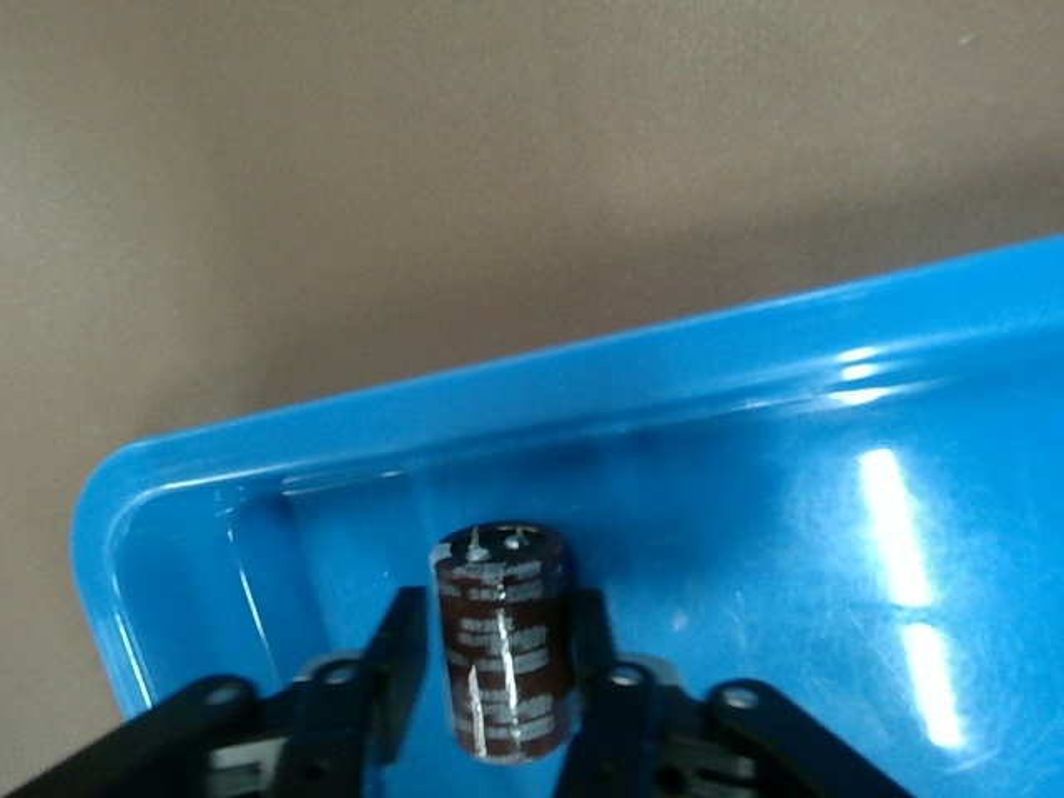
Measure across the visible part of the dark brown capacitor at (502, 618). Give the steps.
True span ≈ 5.1 cm
Opposite edges: (500, 524), (507, 763)
Apparent span = √((507 − 500)² + (763 − 524)²) = 239 px
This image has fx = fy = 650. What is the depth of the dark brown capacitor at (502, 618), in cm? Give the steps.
Distance from the camera = focal length × true span / apparent span = 650 × 5.1 / 239 = 13.9 cm
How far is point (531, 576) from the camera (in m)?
0.14
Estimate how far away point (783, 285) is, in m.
0.14
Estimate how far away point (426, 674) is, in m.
0.17
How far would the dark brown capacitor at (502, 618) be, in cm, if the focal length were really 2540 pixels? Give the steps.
Distance from the camera = focal length × true span / apparent span = 2540 × 5.1 / 239 = 54.2 cm
